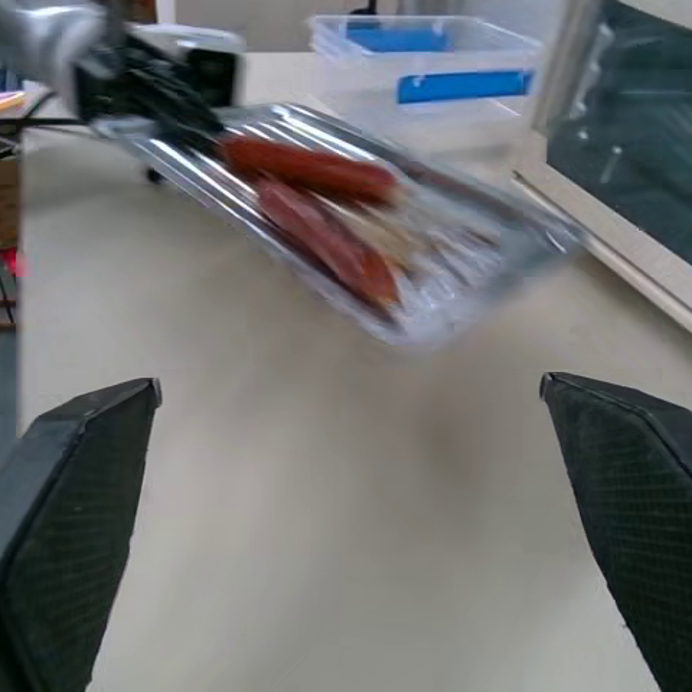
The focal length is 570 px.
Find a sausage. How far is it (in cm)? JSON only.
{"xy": [340, 179], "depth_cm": 26.7}
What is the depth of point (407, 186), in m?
0.28
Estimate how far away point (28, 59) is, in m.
0.33
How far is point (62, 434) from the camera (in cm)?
7.2
